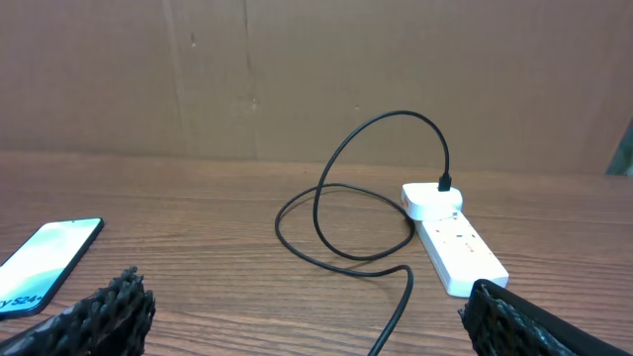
10 centimeters forward along the gripper axis — would that still leave it short of the phone?
Answer: Yes
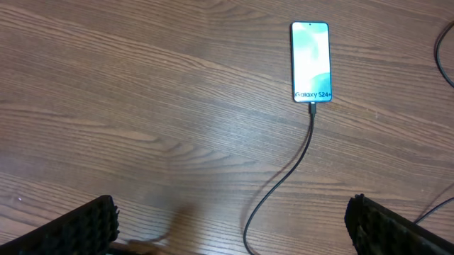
30 centimeters forward along the gripper axis — would that still leave it short of the phone?
Answer: Yes
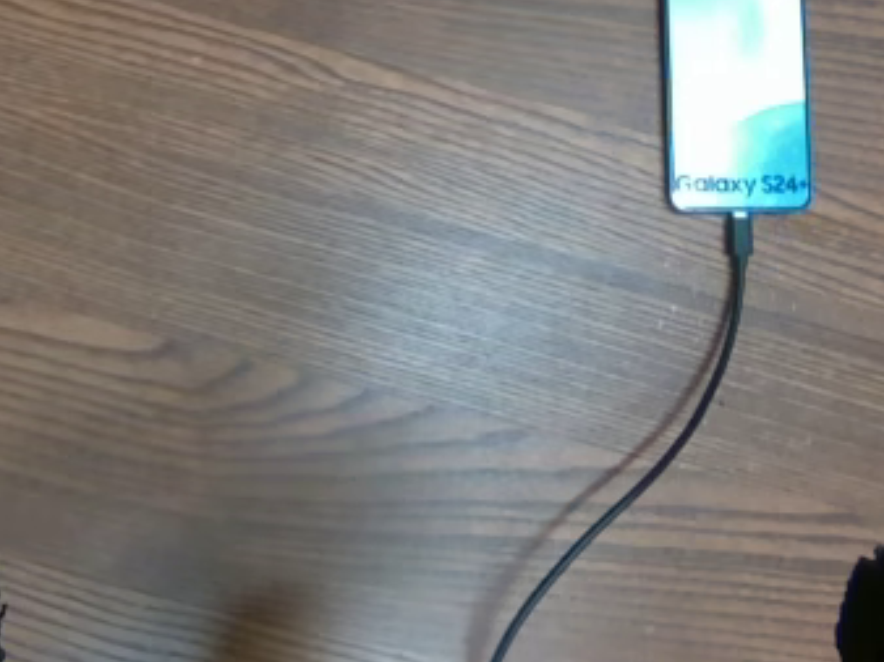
65 centimeters forward along the gripper axis — would that still leave it short of the phone?
Answer: No
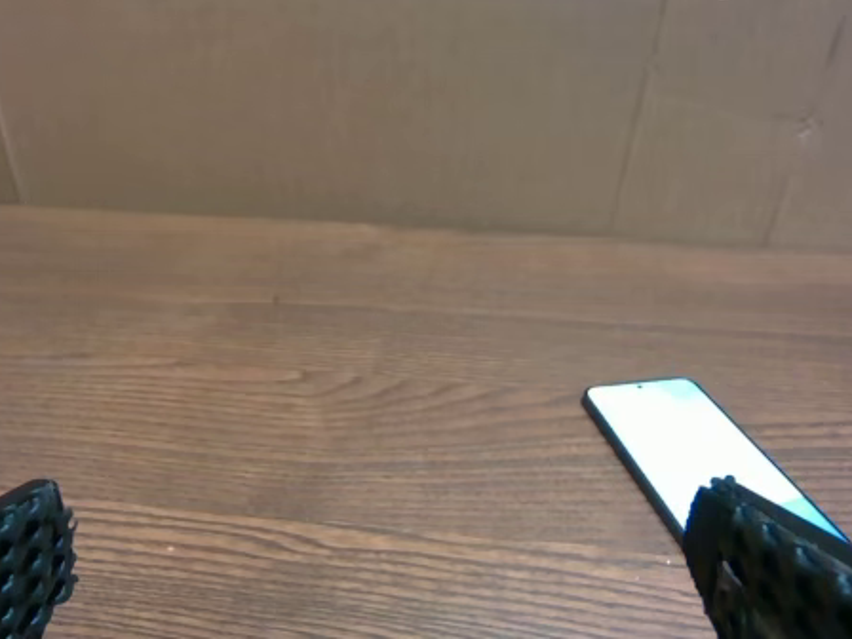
10 centimeters forward along the gripper axis — would that still leave it short of the phone?
Answer: Yes
